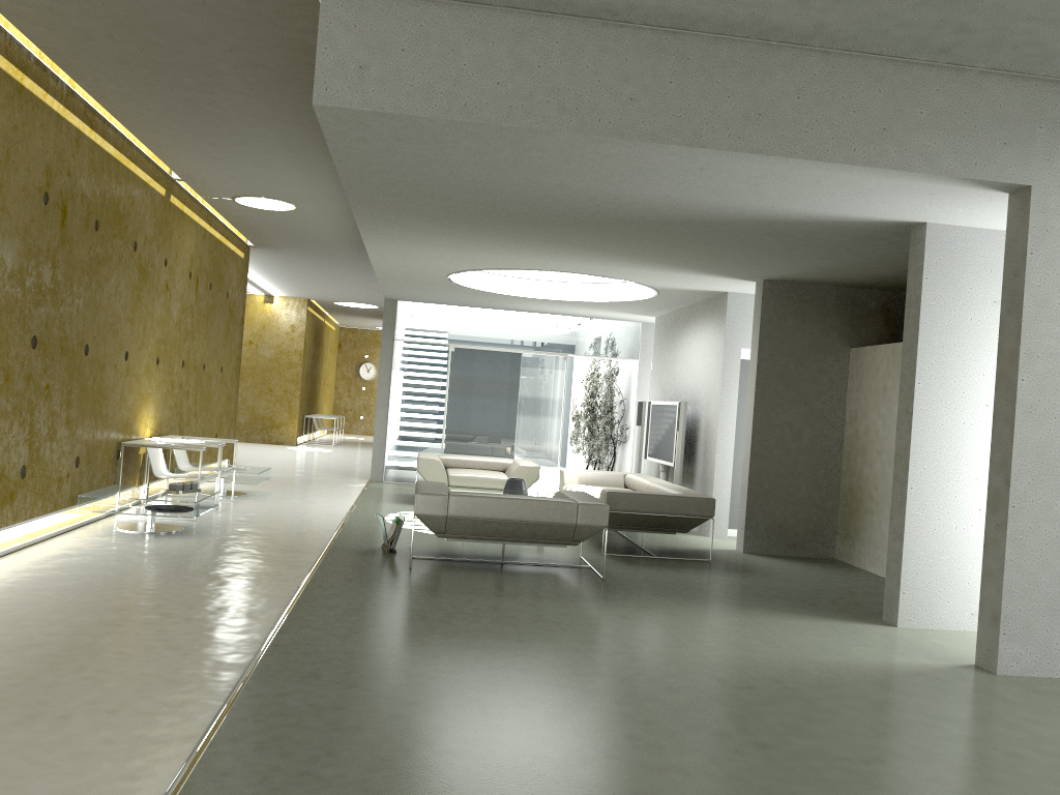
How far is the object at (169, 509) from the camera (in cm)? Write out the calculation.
Opposite edges: (145, 508), (193, 508)
Real size ~ 40.0 cm
Apparent size = 193 - 145 = 48 px
Focal length ~ 920 px
Distance from the camera = focal length * real size / apparent size = 920 * 40.0 / 48 = 766.7 cm
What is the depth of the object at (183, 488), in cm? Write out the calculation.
Opposite edges: (166, 492), (200, 492)
Real size ~ 29.6 cm
Apparent size = 200 - 166 = 34 px
Distance from the camera = focal length * real size / apparent size = 920 * 29.6 / 34 = 800.9 cm
